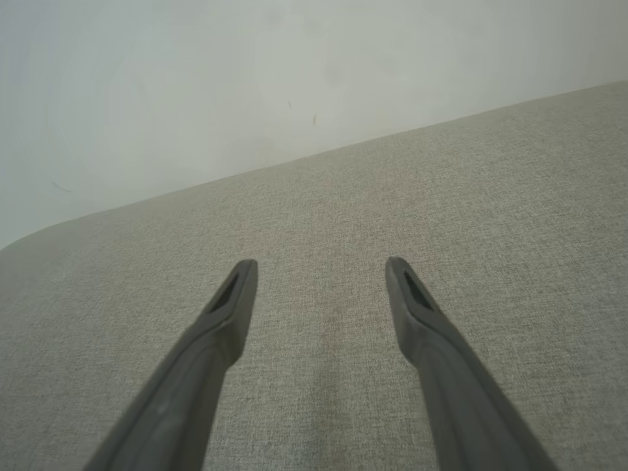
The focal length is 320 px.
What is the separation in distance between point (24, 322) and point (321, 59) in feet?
1.583

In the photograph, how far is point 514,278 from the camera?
173 millimetres

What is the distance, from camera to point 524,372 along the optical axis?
0.458 ft

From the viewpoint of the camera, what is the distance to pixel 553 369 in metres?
0.137

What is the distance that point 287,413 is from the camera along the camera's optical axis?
0.161 m

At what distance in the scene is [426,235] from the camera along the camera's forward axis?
216mm

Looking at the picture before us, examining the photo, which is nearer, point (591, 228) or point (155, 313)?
point (591, 228)

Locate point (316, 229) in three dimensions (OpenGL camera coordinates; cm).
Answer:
(0.3, 0.4, -25.8)

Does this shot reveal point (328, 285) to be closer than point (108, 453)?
No

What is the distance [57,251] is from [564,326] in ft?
1.647

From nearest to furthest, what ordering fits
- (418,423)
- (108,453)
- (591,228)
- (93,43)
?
(108,453) → (418,423) → (591,228) → (93,43)

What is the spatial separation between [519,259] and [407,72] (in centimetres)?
40.3

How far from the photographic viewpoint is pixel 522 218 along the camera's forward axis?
0.202m

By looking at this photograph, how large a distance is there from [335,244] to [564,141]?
0.216 metres

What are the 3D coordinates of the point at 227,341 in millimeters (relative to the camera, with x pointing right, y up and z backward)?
(-22, -27, -83)

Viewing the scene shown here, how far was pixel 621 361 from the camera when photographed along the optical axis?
0.426 ft

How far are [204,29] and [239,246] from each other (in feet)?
1.293

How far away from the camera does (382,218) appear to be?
0.243 meters

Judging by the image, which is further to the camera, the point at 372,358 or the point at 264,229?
the point at 264,229

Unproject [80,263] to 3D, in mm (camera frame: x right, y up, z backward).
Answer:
(-244, -29, -344)

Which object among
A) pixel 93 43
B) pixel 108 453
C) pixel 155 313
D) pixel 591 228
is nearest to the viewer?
pixel 108 453

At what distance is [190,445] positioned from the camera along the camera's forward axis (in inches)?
2.49

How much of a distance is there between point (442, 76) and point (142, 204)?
1.564 feet
